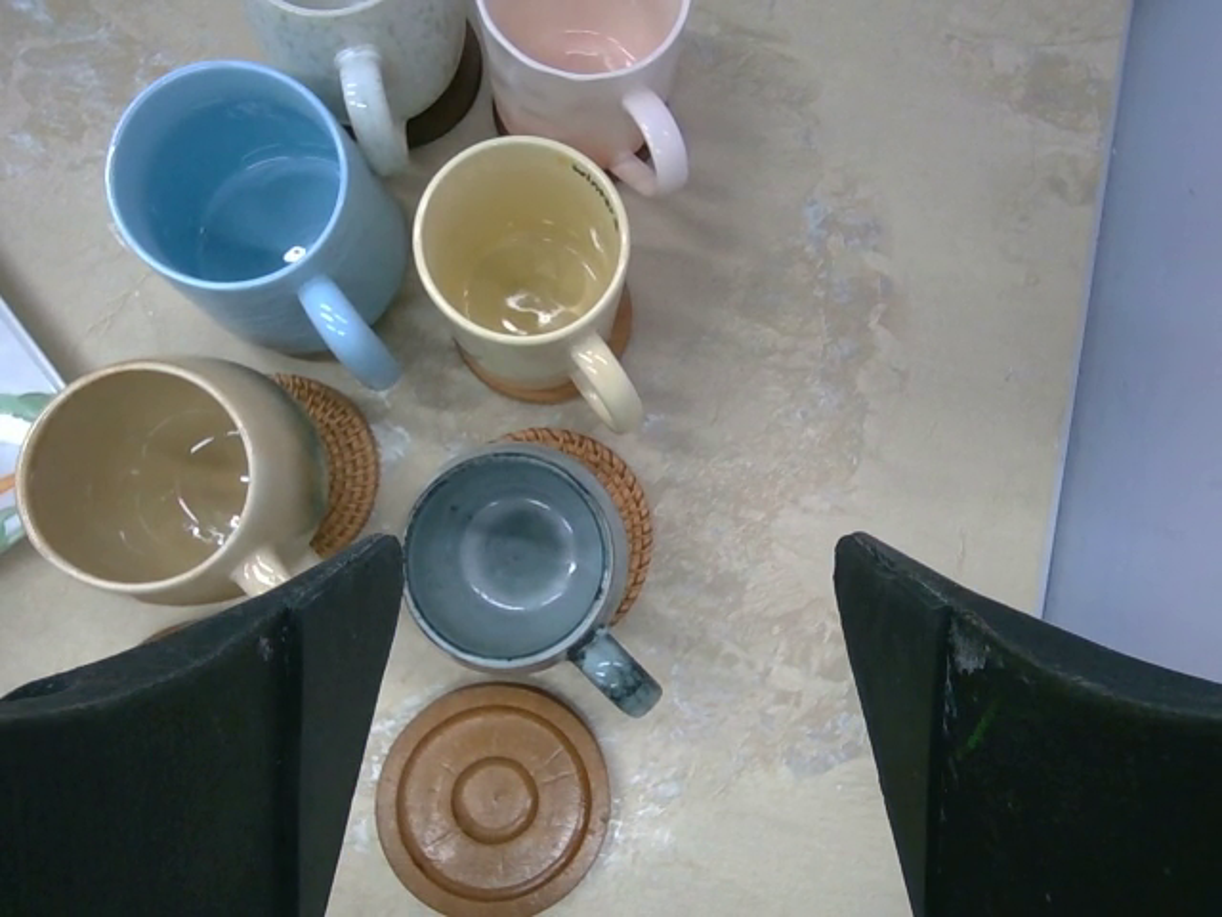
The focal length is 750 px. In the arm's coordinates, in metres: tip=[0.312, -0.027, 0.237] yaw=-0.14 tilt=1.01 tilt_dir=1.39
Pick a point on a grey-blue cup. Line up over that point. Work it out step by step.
Grey-blue cup: at (512, 554)
Spot straight below the gripper: (599, 550)
Error right in the image ≈ -0.038 m
Error up in the image ≈ -0.001 m
Image right, in the arm's axes = (cos(yaw), sin(yaw)) = (cos(-0.14), sin(-0.14)) = (0.990, -0.140)
Image up, in the arm's axes = (-sin(yaw), cos(yaw)) = (0.140, 0.990)
Move = error right × image right + error up × image up = -0.038 × (0.990, -0.140) + (-0.001) × (0.140, 0.990) = (-0.038, 0.004) m
New position = tip + move = (0.312, -0.027) + (-0.038, 0.004) = (0.274, -0.023) m
Length of the move = √((-0.038)² + 0.004²) = 0.038 m
Lined up already (within 0.02 m)? 0.038 ≥ 0.02, so no
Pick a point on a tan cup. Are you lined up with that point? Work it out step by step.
Tan cup: at (144, 478)
Spot straight below the gripper: (599, 550)
Error right in the image ≈ -0.196 m
Error up in the image ≈ 0.032 m
Image right, in the arm's axes = (cos(yaw), sin(yaw)) = (cos(-0.14), sin(-0.14)) = (0.990, -0.140)
Image up, in the arm's axes = (-sin(yaw), cos(yaw)) = (0.140, 0.990)
Move = error right × image right + error up × image up = -0.196 × (0.990, -0.140) + 0.032 × (0.140, 0.990) = (-0.190, 0.059) m
New position = tip + move = (0.312, -0.027) + (-0.190, 0.059) = (0.122, 0.032) m
Length of the move = √((-0.190)² + 0.059²) = 0.199 m
Lined up (within 0.02 m)? 0.199 ≥ 0.02, so no
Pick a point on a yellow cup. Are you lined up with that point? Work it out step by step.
Yellow cup: at (520, 249)
Spot straight below the gripper: (599, 550)
Error right in the image ≈ -0.037 m
Error up in the image ≈ 0.148 m
Image right, in the arm's axes = (cos(yaw), sin(yaw)) = (cos(-0.14), sin(-0.14)) = (0.990, -0.140)
Image up, in the arm's axes = (-sin(yaw), cos(yaw)) = (0.140, 0.990)
Move = error right × image right + error up × image up = -0.037 × (0.990, -0.140) + 0.148 × (0.140, 0.990) = (-0.016, 0.152) m
New position = tip + move = (0.312, -0.027) + (-0.016, 0.152) = (0.296, 0.125) m
Length of the move = √((-0.016)² + 0.152²) = 0.153 m
Lined up (within 0.02 m)? 0.153 ≥ 0.02, so no
